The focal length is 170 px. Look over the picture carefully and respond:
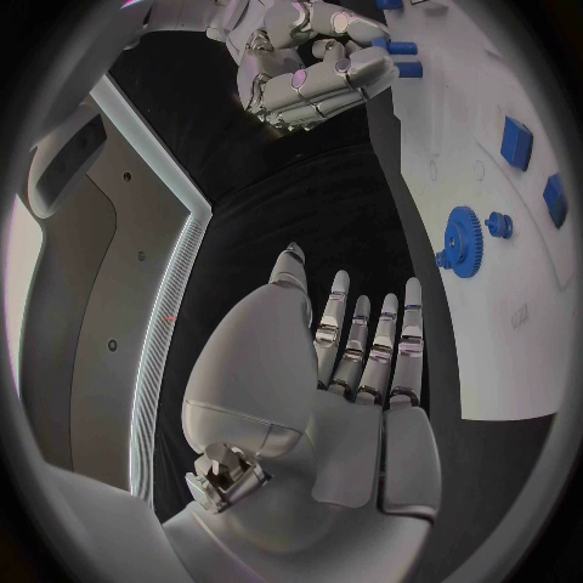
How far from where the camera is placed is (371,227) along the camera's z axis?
2.092ft

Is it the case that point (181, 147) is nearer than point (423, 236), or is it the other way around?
point (423, 236)

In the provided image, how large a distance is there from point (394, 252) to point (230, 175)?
52.51 inches

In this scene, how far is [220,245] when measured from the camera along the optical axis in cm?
112.4

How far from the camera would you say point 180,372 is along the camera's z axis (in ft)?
2.889

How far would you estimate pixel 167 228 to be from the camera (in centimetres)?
107.1

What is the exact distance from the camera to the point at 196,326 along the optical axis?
3.111ft

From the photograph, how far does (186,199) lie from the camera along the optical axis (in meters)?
1.191

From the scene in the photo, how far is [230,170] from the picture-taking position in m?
1.164

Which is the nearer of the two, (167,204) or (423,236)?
(423,236)

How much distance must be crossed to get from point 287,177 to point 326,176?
308 mm

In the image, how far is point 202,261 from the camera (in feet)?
3.898

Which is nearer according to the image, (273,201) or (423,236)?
(423,236)

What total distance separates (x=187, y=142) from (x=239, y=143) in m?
0.456

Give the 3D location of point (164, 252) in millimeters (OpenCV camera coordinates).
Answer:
(-1069, -260, 1075)

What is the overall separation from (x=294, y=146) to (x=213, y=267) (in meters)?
0.918

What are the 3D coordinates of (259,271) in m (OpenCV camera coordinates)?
(-0.183, -0.084, 0.844)

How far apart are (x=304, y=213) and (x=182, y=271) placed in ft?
3.522

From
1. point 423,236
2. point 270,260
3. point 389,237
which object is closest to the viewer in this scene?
point 423,236

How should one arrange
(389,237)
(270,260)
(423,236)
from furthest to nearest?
(270,260) > (389,237) > (423,236)

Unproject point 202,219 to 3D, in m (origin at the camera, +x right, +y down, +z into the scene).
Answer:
(-0.903, -0.570, 1.388)

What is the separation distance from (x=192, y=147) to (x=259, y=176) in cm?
61.0

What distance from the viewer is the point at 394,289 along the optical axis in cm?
52.0
